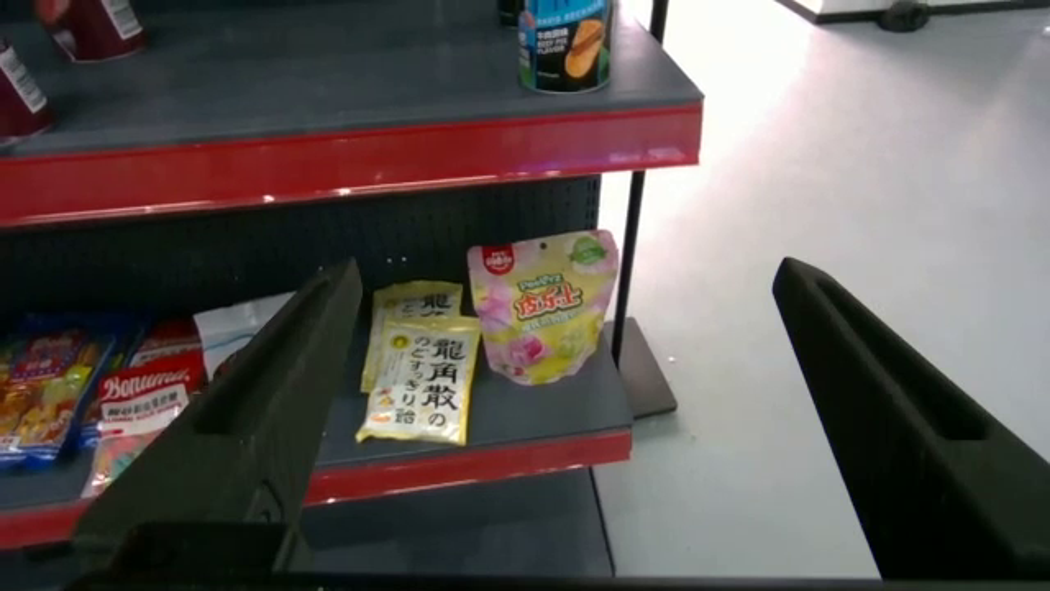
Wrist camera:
nearer item, the patterned can at (x=565, y=40) vs the pink bag at (x=542, y=304) = The patterned can.
breadth of the yellow bag at (x=417, y=361) = 12.2cm.
lens-to-yellow bag at (x=417, y=361) distance = 71.9cm.
